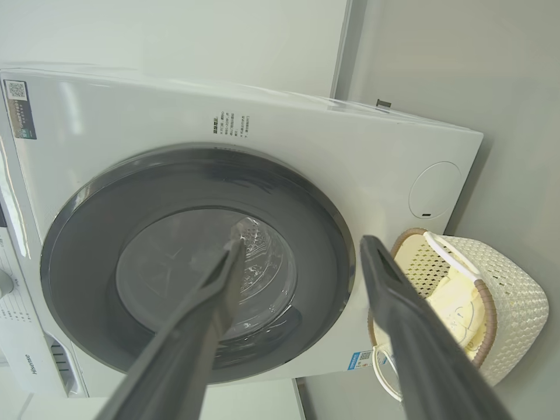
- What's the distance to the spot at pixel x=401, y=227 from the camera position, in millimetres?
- 502 millimetres.
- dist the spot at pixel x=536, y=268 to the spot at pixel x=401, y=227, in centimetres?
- 20 centimetres.
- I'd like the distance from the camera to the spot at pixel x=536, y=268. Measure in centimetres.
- 39 centimetres.
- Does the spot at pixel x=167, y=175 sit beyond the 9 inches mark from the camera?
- Yes.
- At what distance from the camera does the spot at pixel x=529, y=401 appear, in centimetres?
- 38 centimetres.
